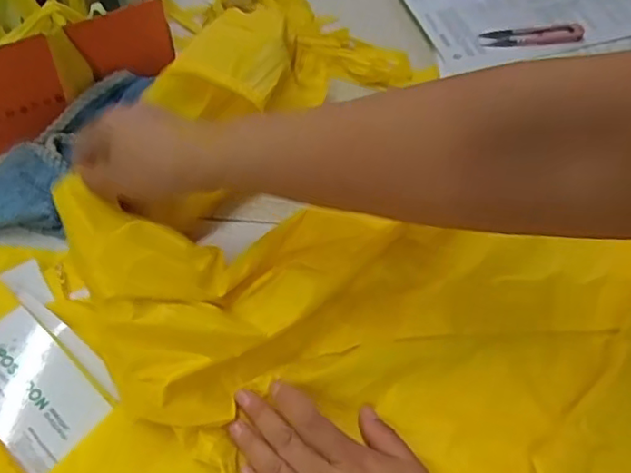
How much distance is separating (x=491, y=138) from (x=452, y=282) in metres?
0.18

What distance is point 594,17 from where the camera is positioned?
0.70 meters

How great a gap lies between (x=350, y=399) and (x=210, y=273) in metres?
0.13

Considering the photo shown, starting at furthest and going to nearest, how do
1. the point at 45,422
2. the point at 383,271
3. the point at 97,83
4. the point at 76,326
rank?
the point at 97,83
the point at 383,271
the point at 76,326
the point at 45,422

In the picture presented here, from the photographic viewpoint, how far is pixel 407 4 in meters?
0.68

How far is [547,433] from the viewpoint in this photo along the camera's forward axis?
416 mm

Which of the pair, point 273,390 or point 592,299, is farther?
point 592,299

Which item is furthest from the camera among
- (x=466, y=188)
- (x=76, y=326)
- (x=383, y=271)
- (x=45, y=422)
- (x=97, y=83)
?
(x=97, y=83)

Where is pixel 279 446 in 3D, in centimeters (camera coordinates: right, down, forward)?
(-2.4, 13.6, 38.1)

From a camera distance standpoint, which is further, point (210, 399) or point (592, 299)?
point (592, 299)

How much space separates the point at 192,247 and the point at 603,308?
0.31 metres

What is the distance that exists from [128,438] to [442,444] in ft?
0.68

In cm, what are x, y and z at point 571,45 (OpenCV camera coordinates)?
(26.7, -20.1, 66.1)

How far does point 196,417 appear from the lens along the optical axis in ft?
1.24

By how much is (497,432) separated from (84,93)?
0.44 m

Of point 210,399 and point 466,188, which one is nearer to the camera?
point 466,188

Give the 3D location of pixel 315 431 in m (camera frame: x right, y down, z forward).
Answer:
(-0.001, 0.126, 0.381)

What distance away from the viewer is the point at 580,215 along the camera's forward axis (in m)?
0.31

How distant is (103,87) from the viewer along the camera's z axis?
0.53 meters

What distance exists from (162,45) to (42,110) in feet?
0.42

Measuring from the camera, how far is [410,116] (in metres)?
0.31

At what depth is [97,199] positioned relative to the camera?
15.94 inches

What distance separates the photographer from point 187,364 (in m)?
0.39
